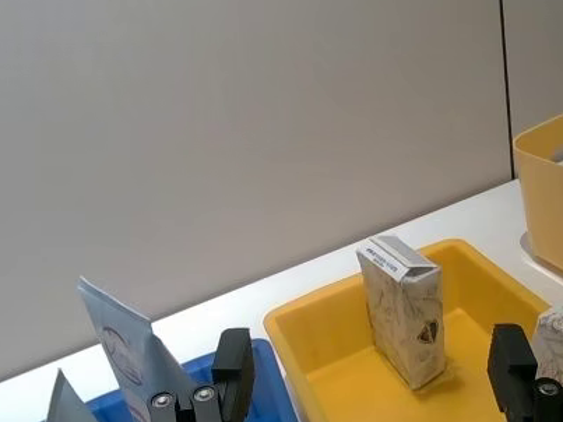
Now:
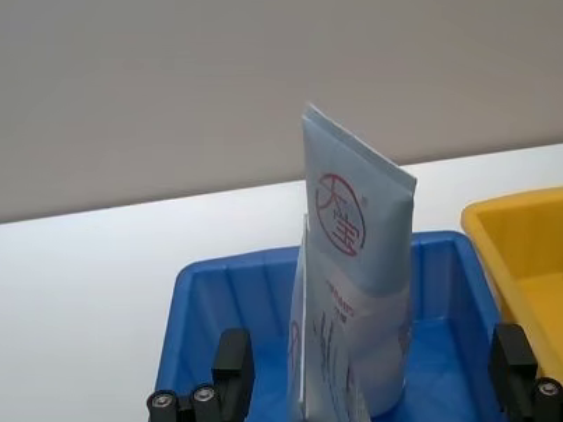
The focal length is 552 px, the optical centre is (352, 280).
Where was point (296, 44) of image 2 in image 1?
[109, 213]
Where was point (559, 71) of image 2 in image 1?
[344, 182]
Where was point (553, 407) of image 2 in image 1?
on the gripper
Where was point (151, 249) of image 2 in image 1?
[12, 419]
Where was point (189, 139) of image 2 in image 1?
[33, 311]
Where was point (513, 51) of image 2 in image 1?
[299, 176]
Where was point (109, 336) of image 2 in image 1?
out of view
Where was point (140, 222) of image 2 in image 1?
[0, 397]
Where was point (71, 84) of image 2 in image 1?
out of view
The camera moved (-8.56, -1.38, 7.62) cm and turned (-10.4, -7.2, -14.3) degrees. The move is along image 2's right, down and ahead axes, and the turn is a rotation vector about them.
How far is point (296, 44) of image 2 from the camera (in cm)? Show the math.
In image 1: (109, 213)
Lens distortion: small
Without the rotation = (109, 213) rotated by (10.4, 7.2, 14.3) degrees = (214, 63)
Disparity in x = 214 - 296 = -82 px
Pixels from centre = 214 - 352 = -138 px
Depth = (focal length · move right - pixels from centre · move ahead) / disparity = (552 · (-8.56) - (-138) · 7.62) / (-82) = (-4725.12 - (-1051.56)) / (-82) = -3673.56 / (-82) = 44.8 cm
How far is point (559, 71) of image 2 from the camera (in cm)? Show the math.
In image 1: (344, 182)
Lens distortion: small
Without the rotation = (344, 182) rotated by (10.4, 7.2, 14.3) degrees = (453, 84)
Disparity in x = 453 - 559 = -106 px
Pixels from centre = 453 - 352 = 101 px
Depth = (focal length · move right - pixels from centre · move ahead) / disparity = (552 · (-8.56) - 101 · 7.62) / (-106) = (-4725.12 - 769.62) / (-106) = -5494.74 / (-106) = 51.8 cm
